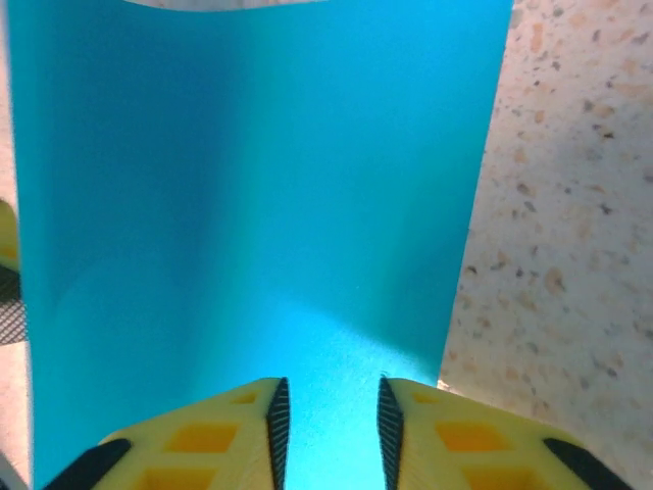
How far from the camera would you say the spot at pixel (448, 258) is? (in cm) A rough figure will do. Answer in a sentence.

It's about 9 cm away.

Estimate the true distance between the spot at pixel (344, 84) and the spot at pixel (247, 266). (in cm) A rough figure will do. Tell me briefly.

Estimated: 6 cm.

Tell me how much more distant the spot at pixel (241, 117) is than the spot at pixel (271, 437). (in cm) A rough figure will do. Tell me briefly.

Something like 5 cm.

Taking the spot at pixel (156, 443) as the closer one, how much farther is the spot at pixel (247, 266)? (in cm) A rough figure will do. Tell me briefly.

Roughly 7 cm.

